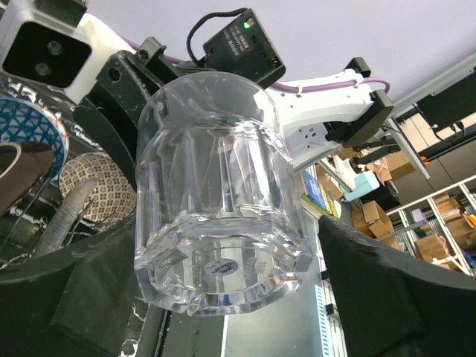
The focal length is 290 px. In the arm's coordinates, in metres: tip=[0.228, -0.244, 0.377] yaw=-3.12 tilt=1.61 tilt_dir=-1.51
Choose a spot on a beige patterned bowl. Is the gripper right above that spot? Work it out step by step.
Beige patterned bowl: pixel (113, 197)
Going straight down, the gripper lands at: (27, 351)
Gap right in the image ≈ 0.007 m
Gap up in the image ≈ 0.196 m
Image right, in the arm's axes = (cos(yaw), sin(yaw)) = (cos(-3.12), sin(-3.12)) = (-1.000, -0.022)
Image up, in the arm's axes = (-sin(yaw), cos(yaw)) = (0.022, -1.000)
Move = gap right · image right + gap up · image up = 0.007 · (-1.000, -0.022) + 0.196 · (0.022, -1.000) = (-0.003, -0.196) m
New position = tip + move = (0.228, -0.244) + (-0.003, -0.196) = (0.225, -0.440) m
Distance to move = √((-0.003)² + (-0.196)²) = 0.196 m
Lined up (within 0.02 m)? 0.196 ≥ 0.02, so no
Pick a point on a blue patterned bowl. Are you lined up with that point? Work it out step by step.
Blue patterned bowl: pixel (25, 122)
Going straight down, the gripper lands at: (27, 351)
Gap right in the image ≈ -0.138 m
Gap up in the image ≈ 0.227 m
Image right, in the arm's axes = (cos(yaw), sin(yaw)) = (cos(-3.12), sin(-3.12)) = (-1.000, -0.022)
Image up, in the arm's axes = (-sin(yaw), cos(yaw)) = (0.022, -1.000)
Move = gap right · image right + gap up · image up = -0.138 · (-1.000, -0.022) + 0.227 · (0.022, -1.000) = (0.143, -0.224) m
New position = tip + move = (0.228, -0.244) + (0.143, -0.224) = (0.371, -0.468) m
Distance to move = √(0.143² + (-0.224)²) = 0.266 m
Lined up (within 0.02 m)? 0.266 ≥ 0.02, so no
